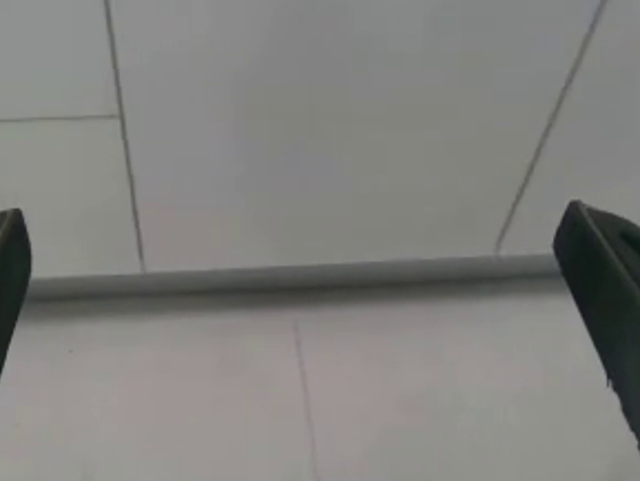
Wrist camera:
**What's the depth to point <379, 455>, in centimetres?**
78 cm

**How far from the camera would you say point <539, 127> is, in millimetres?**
722 mm

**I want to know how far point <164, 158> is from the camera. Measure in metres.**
0.66 m

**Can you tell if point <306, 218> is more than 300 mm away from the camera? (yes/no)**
yes

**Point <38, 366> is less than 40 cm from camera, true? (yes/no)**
no

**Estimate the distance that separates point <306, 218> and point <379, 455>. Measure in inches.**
11 in

